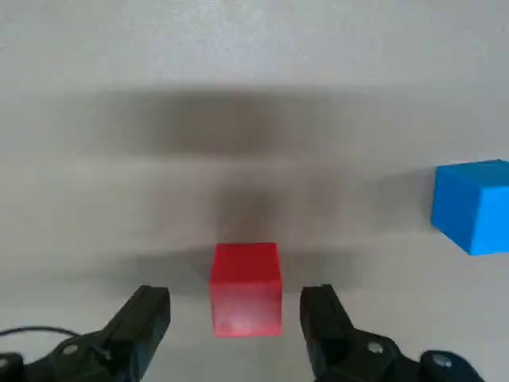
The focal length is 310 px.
### When passing the blue block @ (471, 199) over to the red block @ (246, 288), does the object travel rightward in the photo?
A) yes
B) no
B

### If paint floods the photo upward from the bottom, does the red block @ (246, 288) stay clear of it longer than the blue block @ (471, 199)?
A) no
B) yes
A

### In a horizontally flipped copy of this photo, is the red block @ (246, 288) to the right or left of the blue block @ (471, 199)?
A) left
B) right
B

